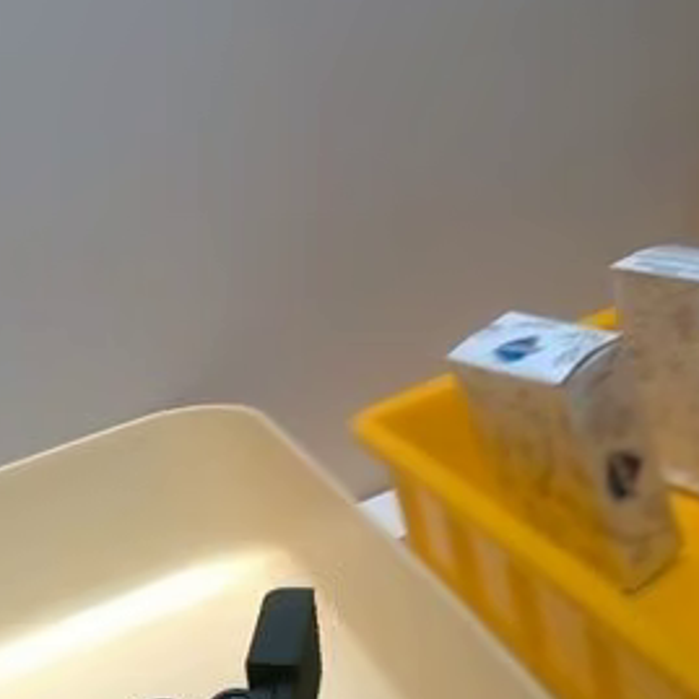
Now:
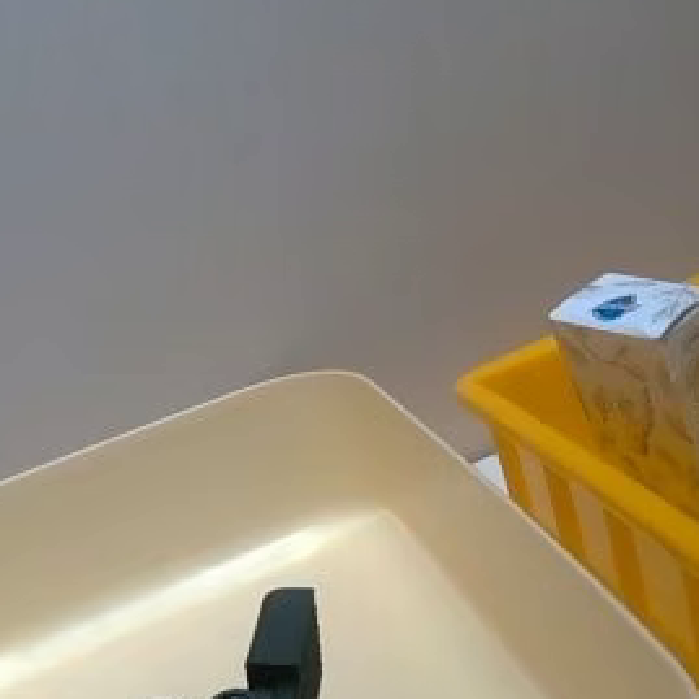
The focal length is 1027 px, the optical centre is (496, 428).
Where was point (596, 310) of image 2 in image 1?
[497, 351]
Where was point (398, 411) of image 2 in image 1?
[293, 451]
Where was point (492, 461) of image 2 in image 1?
[385, 502]
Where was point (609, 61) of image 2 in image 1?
[513, 96]
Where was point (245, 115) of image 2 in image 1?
[136, 139]
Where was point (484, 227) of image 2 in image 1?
[385, 260]
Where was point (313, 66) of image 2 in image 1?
[209, 90]
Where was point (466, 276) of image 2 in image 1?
[366, 309]
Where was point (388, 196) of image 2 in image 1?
[286, 226]
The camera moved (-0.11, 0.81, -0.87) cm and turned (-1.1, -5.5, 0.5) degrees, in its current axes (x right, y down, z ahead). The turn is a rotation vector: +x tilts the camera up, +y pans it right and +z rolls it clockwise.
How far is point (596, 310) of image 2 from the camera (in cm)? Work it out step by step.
Same point in image 1: (497, 351)
Lens distortion: small
Without the rotation = (497, 351) rotated by (1.1, 5.5, -0.5) degrees = (595, 330)
Disparity in y = 330 - 310 = 20 px
Pixels from centre = 330 - 428 = -98 px
Depth = (focal length * move down - pixels from centre * move ahead) / disparity = (1027 * 0.81 - (-98) * (-0.87)) / 20 = (831.87 - 85.26) / 20 = 746.61 / 20 = 37.3 cm
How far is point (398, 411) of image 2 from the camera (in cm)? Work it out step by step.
Same point in image 1: (293, 451)
Lens distortion: small
Without the rotation = (293, 451) rotated by (1.1, 5.5, -0.5) degrees = (394, 432)
Disparity in y = 432 - 411 = 21 px
Pixels from centre = 432 - 428 = 4 px
Depth = (focal length * move down - pixels from centre * move ahead) / disparity = (1027 * 0.81 - 4 * (-0.87)) / 21 = (831.87 - (-3.48)) / 21 = 835.35 / 21 = 39.8 cm
